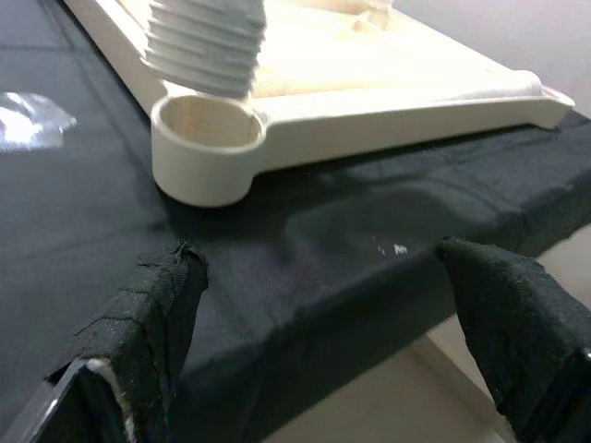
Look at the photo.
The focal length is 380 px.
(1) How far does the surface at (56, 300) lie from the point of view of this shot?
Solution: 14.4cm
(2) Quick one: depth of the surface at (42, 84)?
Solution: 25.1cm
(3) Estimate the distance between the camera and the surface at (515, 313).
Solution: 7.2cm
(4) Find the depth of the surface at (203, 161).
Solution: 16.9cm
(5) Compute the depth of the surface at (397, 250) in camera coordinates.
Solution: 21.6cm
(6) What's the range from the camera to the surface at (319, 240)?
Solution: 20.6cm
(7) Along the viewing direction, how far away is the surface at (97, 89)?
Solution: 26.3cm
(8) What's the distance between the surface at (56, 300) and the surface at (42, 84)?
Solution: 18.1cm
